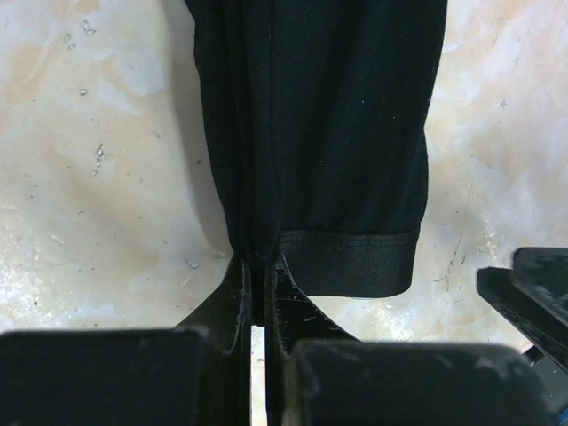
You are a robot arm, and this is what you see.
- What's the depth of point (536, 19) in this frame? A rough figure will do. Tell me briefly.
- 18 cm, roughly.
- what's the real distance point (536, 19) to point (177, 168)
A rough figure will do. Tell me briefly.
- 17 cm or so.
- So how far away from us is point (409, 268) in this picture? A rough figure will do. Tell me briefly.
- Around 17 cm.
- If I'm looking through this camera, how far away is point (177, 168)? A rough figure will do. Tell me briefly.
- Approximately 14 cm.
